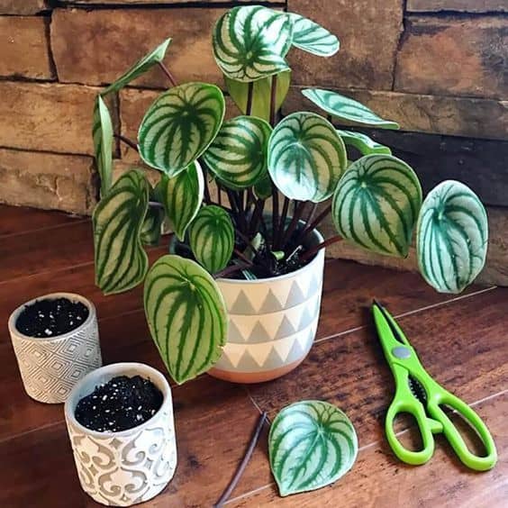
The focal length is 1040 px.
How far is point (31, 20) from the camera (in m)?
1.222
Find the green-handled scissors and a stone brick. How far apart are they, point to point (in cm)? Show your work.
Green-handled scissors: pixel (424, 402), depth: about 97.6 cm
Stone brick: pixel (132, 40), depth: about 118.7 cm
Offset across the image: about 48.3 cm
Depth offset = 118.7 - 97.6 = 21.1 cm
Straight-line distance = sqrt(offset across the image^2 + depth offset^2) = sqrt(48.3^2 + 21.1^2) = 52.7 cm
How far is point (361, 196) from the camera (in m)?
0.853
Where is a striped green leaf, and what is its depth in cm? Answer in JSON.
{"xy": [185, 316], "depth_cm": 84.0}
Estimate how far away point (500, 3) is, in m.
1.032
